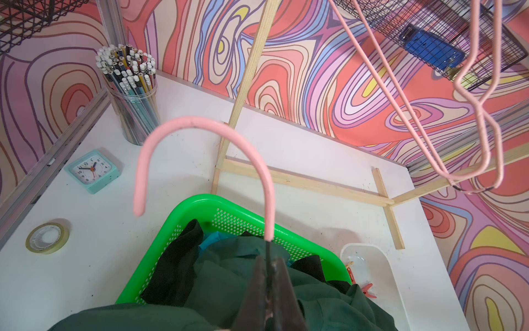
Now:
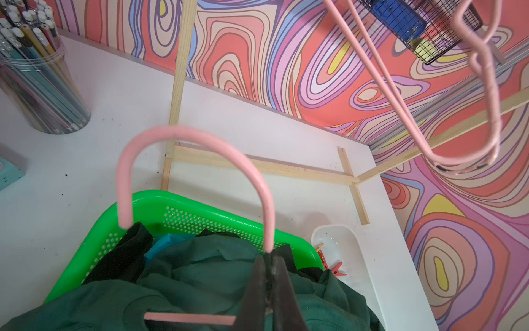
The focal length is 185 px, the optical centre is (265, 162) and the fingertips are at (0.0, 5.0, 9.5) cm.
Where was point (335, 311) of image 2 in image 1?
[362, 320]
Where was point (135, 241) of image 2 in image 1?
[193, 233]
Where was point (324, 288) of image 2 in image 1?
[351, 300]
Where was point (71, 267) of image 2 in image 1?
[152, 247]
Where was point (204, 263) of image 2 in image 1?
[246, 258]
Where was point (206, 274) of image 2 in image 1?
[247, 267]
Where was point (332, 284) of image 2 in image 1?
[358, 298]
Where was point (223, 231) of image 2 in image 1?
[260, 235]
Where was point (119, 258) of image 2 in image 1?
[182, 245]
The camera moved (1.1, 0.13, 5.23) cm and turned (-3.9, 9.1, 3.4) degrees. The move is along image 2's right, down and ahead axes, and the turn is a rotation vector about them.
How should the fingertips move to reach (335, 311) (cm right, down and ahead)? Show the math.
Match in image 1: (362, 320)
Lens distortion: small
Corrected for the turn = (362, 320) rotated by (3.9, -9.1, -3.4) degrees = (331, 286)
Parallax in y = 286 - 311 = -25 px
Pixels from centre = 286 - 162 = 124 px
Depth = (focal length × move down - pixels from centre × move ahead) / parallax = (185 × 0.13 - 124 × 5.23) / (-25) = (24.05 - 648.52) / (-25) = -624.47 / (-25) = 25.0 cm
Right of the camera ≈ 9.5 cm
Down from the camera ≈ 18.8 cm
From the fingertips = (right, down, depth) - fingertips = (9.5, 18.8, 25.0) - (0.0, 5.0, 9.5) = (9.5, 13.8, 15.5) cm
Between the fingers? no
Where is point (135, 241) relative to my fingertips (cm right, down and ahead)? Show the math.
Match in image 1: (193, 233)
Lens distortion: small
Corrected for the turn = (193, 233) rotated by (3.9, -9.1, -3.4) degrees = (163, 229)
Parallax in x = 163 - 135 = 28 px
Pixels from centre = 163 - 265 = -102 px
Depth = (focal length × move right - pixels from centre × move ahead) / parallax = (185 × 1.1 - (-102) × 5.23) / 28 = (203.5 - (-533.46)) / 28 = 736.96 / 28 = 26.3 cm
Right of the camera ≈ -18.6 cm
Down from the camera ≈ 10.5 cm
From the fingertips = (right, down, depth) - fingertips = (-18.6, 10.5, 26.3) - (0.0, 5.0, 9.5) = (-18.6, 5.5, 16.8) cm
Between the fingers? no
